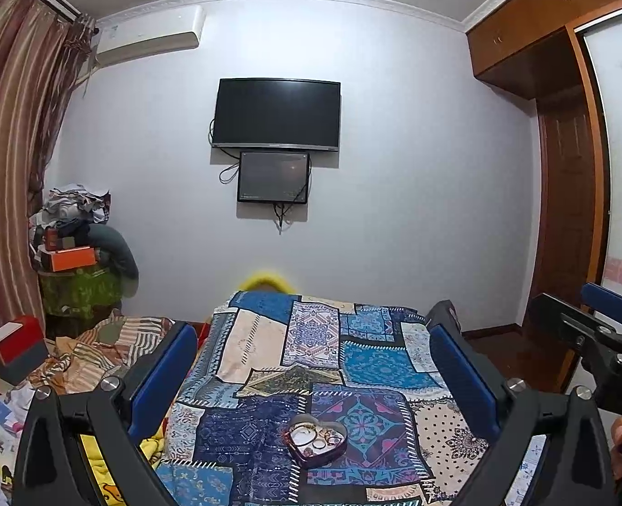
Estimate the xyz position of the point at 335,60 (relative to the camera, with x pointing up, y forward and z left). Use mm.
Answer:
(1218, 1476, -155)

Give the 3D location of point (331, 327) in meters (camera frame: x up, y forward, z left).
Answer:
(-0.251, 0.918, -0.070)

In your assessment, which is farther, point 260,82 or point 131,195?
point 131,195

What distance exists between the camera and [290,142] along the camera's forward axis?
1485 mm

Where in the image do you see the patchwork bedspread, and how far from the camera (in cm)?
(358, 361), 78.7 cm

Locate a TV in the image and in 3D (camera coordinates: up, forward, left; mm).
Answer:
[276, 115], at (779, 1452, 196)

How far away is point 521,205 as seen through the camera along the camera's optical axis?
1755 millimetres

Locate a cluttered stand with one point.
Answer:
(80, 279)

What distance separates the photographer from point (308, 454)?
0.346m

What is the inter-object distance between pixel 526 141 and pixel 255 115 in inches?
83.62

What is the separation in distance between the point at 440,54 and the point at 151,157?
2.141 m

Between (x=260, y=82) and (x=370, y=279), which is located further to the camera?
(x=370, y=279)

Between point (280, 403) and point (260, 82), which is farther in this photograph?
point (260, 82)

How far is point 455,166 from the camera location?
5.444 ft

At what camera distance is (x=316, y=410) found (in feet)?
1.541

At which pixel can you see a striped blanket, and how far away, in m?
(99, 352), 0.742 m

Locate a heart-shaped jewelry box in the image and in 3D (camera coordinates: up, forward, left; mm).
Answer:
[318, 440], at (-304, 380, -12)

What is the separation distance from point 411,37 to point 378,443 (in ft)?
7.341

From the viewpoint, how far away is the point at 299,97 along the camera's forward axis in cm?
144.4

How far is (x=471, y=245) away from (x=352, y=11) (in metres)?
1.889

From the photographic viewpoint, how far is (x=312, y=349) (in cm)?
81.7

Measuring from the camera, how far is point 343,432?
392 millimetres
